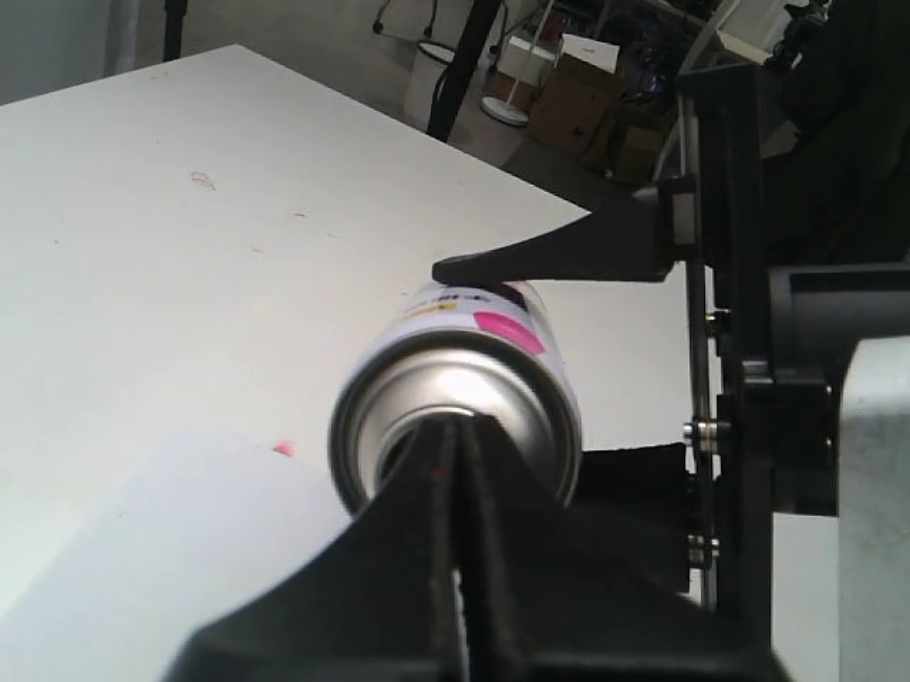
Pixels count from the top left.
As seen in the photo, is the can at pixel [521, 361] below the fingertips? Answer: no
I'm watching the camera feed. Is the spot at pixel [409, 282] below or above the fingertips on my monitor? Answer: above
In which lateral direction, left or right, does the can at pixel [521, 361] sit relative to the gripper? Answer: right
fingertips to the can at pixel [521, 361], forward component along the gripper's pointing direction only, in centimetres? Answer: 2.8 centimetres
